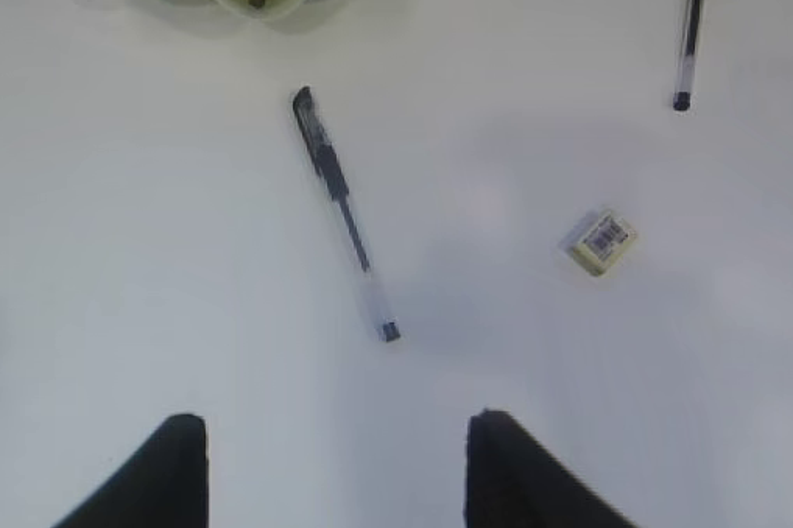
In the left-right direction, the pen seen at [315, 136] is displaced from the claw by 1 cm left.
To center on the small eraser seen at [609, 235], the arm must translate right.
Projected onto the approach axis, the distance from the fingertips to the pen seen at [315, 136] comes to 32 cm.
